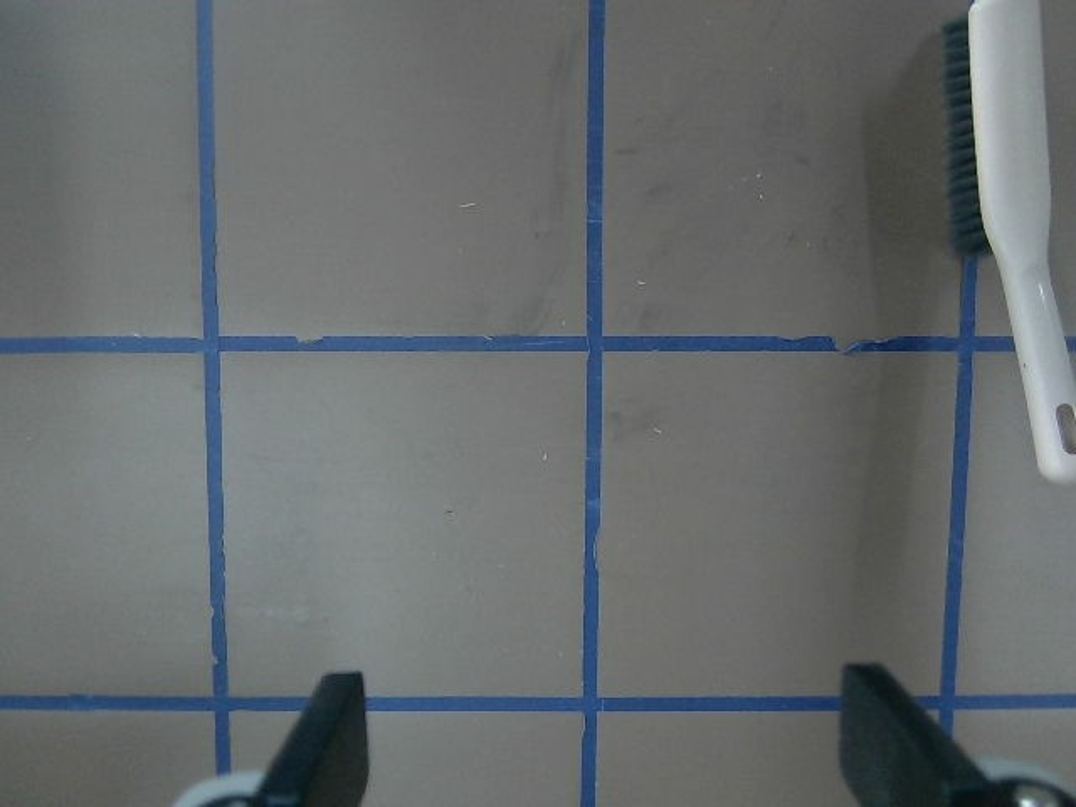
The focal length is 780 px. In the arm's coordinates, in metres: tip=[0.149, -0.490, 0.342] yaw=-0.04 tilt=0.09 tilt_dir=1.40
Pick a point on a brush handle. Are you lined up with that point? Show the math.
Brush handle: at (1029, 293)
Going straight down, the gripper lands at: (559, 485)
Offset right in the picture ≈ 0.264 m
Offset up in the picture ≈ 0.111 m
Picture right, in the arm's axes = (cos(yaw), sin(yaw)) = (cos(-0.04), sin(-0.04)) = (0.999, -0.040)
Picture up, in the arm's axes = (-sin(yaw), cos(yaw)) = (0.040, 0.999)
Move = offset right × picture right + offset up × picture up = 0.264 × (0.999, -0.040) + 0.111 × (0.040, 0.999) = (0.268, 0.100) m
Target = tip + move = (0.149, -0.490) + (0.268, 0.100) = (0.417, -0.390) m
Length of the move = √(0.268² + 0.100²) = 0.286 m
Lined up (within 0.02 m)? 0.286 ≥ 0.02, so no
